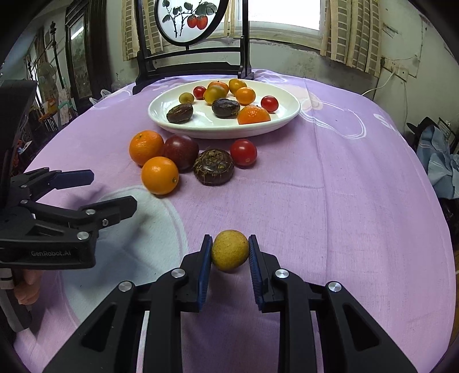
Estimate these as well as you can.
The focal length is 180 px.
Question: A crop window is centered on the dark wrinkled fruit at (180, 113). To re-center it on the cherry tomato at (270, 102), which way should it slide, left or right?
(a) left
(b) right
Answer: b

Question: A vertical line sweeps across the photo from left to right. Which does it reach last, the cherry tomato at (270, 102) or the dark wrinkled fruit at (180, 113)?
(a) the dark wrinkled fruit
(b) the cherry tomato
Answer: b

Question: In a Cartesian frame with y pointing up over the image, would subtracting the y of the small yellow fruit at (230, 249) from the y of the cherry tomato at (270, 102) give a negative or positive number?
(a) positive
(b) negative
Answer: a

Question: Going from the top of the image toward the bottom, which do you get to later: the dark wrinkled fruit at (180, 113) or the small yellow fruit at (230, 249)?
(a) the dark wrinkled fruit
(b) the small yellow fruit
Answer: b

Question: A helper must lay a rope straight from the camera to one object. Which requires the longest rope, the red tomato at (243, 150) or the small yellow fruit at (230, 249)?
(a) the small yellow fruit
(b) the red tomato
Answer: b

